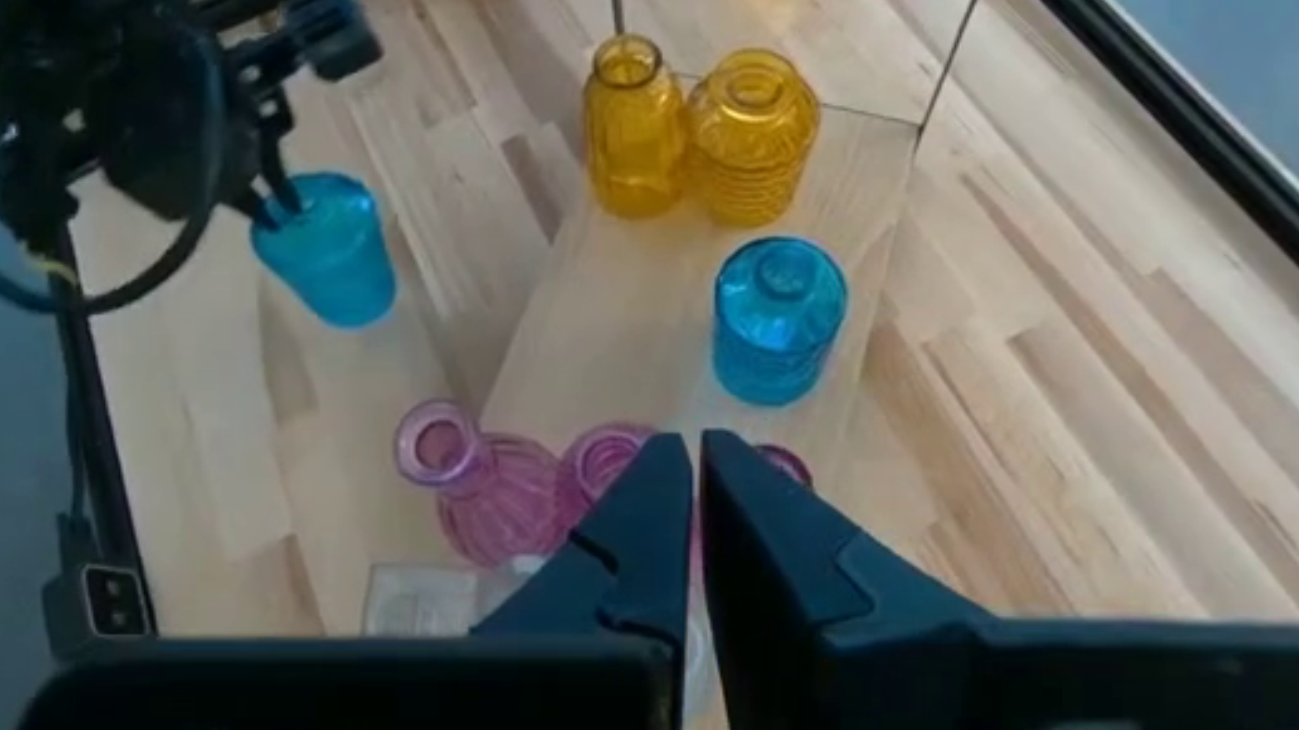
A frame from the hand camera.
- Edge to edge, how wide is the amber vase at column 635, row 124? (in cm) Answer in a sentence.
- The span of the amber vase at column 635, row 124 from edge to edge is 5.6 cm.
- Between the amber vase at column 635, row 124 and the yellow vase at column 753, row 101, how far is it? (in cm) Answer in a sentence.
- The straight-line distance between the yellow vase at column 753, row 101 and the amber vase at column 635, row 124 is 6.4 cm.
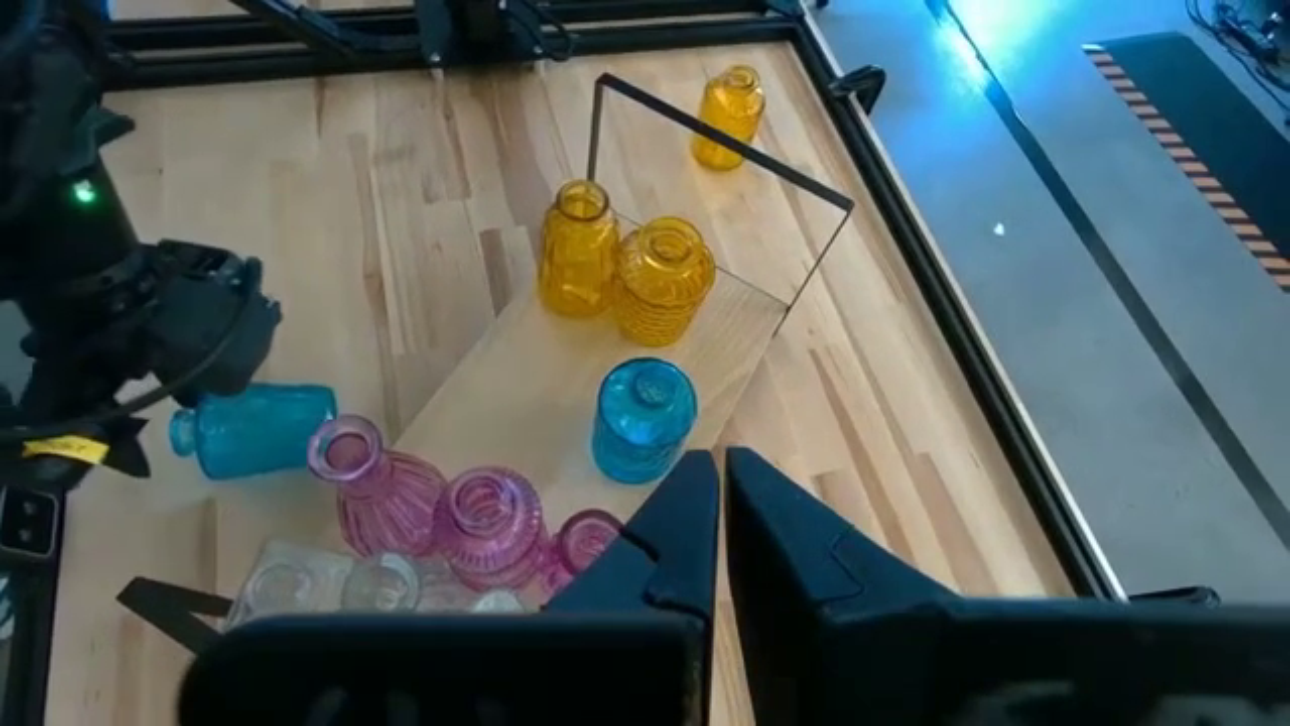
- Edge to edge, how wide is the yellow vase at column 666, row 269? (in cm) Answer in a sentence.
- The span of the yellow vase at column 666, row 269 from edge to edge is 6.9 cm.
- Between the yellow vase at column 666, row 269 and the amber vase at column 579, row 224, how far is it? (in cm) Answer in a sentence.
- The straight-line distance between the amber vase at column 579, row 224 and the yellow vase at column 666, row 269 is 6.6 cm.
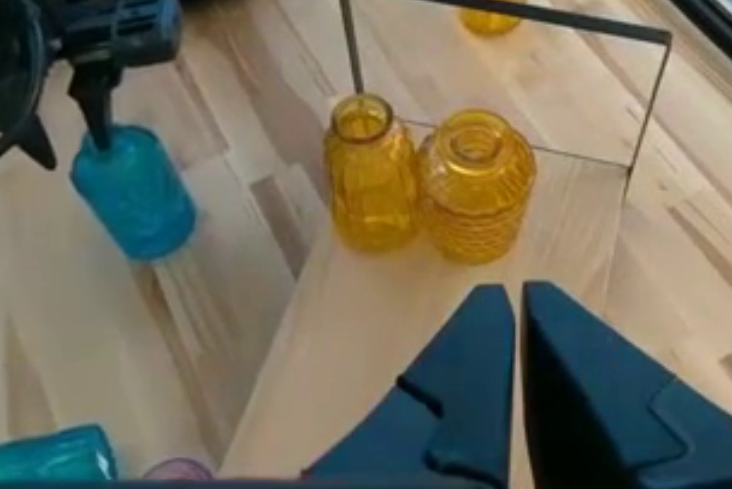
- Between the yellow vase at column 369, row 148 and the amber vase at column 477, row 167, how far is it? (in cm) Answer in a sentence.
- The straight-line distance between the amber vase at column 477, row 167 and the yellow vase at column 369, row 148 is 6.3 cm.
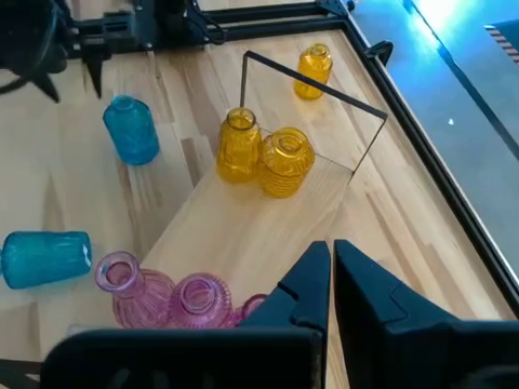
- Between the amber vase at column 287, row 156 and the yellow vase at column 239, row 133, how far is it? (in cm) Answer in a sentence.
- The straight-line distance between the yellow vase at column 239, row 133 and the amber vase at column 287, row 156 is 6.5 cm.
